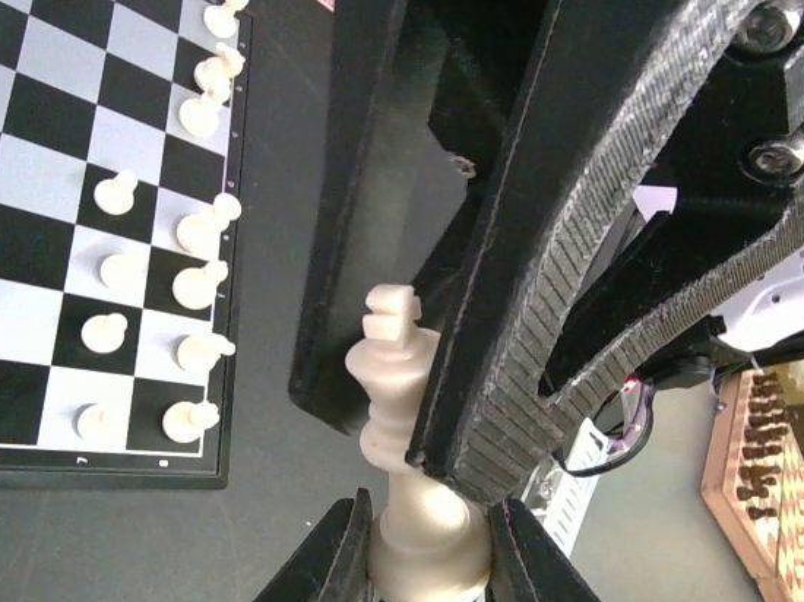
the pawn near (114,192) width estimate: 0.02m
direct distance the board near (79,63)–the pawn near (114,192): 0.07m
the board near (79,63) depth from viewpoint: 0.26m
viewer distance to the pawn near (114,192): 0.26m
